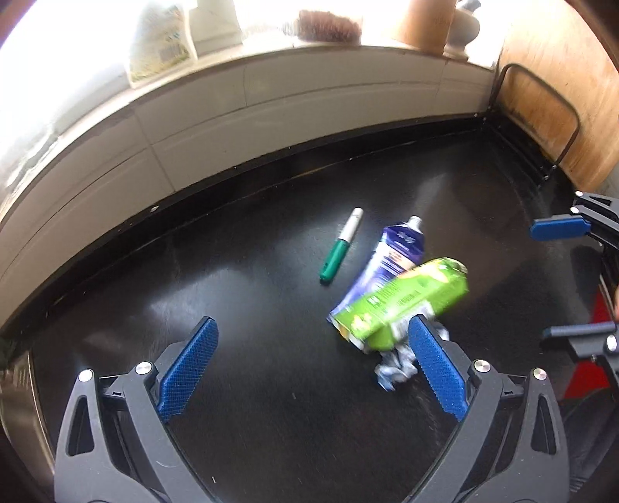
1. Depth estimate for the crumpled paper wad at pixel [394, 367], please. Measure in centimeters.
17.4 cm
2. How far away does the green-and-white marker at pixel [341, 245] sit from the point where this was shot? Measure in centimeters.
25.0 cm
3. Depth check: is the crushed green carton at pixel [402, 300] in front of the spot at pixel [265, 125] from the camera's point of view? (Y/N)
Y
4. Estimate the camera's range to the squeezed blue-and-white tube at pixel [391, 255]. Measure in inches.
9.5 in
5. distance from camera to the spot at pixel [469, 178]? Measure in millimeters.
333 mm
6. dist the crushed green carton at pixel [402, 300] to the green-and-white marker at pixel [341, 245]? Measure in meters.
0.096 m
